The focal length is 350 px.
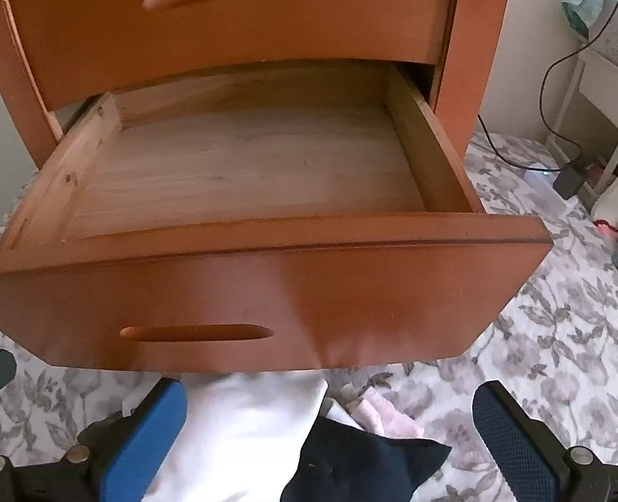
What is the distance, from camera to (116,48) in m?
0.22

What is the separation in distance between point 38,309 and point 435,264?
0.760ft

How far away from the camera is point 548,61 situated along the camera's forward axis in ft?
1.69

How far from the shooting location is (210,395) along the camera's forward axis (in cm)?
24.8

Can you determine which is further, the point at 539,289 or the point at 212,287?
the point at 539,289

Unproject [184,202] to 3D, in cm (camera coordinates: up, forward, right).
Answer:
(4.7, 30.5, -11.6)

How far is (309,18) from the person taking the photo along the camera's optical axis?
224 millimetres

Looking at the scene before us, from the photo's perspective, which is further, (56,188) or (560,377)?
(560,377)

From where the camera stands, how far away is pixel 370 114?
37.7 centimetres

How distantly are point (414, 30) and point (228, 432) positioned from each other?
1.142 feet

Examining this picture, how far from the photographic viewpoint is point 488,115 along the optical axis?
64.5 centimetres

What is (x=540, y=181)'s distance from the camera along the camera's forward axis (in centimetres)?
53.0

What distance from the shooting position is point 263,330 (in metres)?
0.19

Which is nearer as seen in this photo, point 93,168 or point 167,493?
point 167,493

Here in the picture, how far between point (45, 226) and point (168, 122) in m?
0.21

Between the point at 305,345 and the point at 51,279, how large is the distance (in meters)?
0.16

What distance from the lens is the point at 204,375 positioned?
0.888ft

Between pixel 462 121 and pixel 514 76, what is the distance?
466mm

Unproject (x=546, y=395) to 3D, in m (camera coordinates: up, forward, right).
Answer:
(-0.173, 0.320, 0.292)

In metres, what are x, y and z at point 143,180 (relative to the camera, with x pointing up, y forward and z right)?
(0.077, 0.325, -0.173)

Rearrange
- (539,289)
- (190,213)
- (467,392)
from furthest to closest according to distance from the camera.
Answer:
1. (539,289)
2. (467,392)
3. (190,213)

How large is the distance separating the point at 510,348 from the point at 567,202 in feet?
1.11

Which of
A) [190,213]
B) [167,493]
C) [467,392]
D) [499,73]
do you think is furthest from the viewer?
[499,73]
